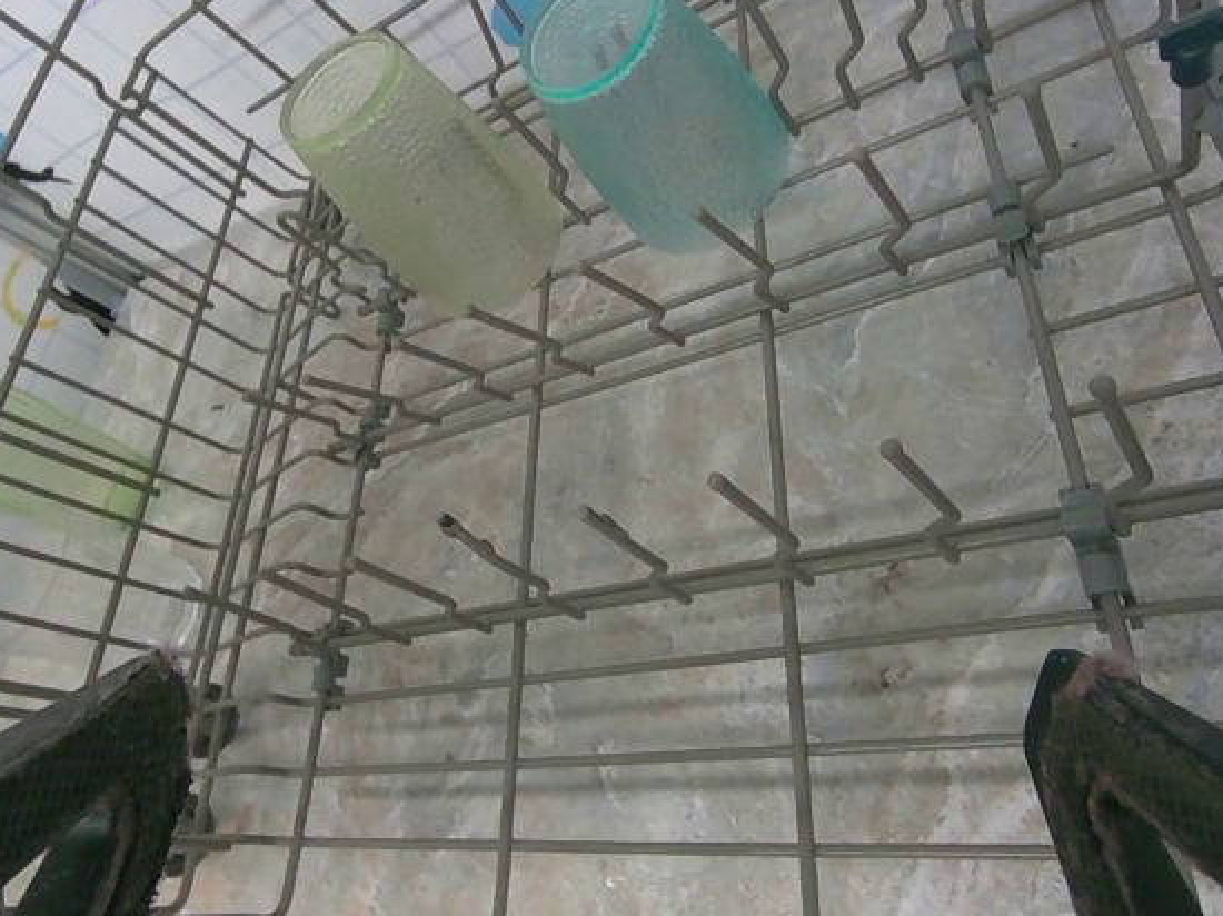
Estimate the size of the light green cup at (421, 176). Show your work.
Real size ≈ 12.9 cm
Endpoints: (310, 66), (532, 287)
Size in the image = √((532 - 310)² + (287 - 66)²) = 313 px
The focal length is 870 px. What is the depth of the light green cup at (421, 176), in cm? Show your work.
Distance = focal length × real size / size in the image = 870 × 12.9 / 313 = 35.9 cm
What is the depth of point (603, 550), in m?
0.367
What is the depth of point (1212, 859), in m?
0.066
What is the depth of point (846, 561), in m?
0.279
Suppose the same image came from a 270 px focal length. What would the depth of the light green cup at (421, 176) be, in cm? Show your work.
Distance = focal length × real size / size in the image = 270 × 12.9 / 313 = 11.1 cm
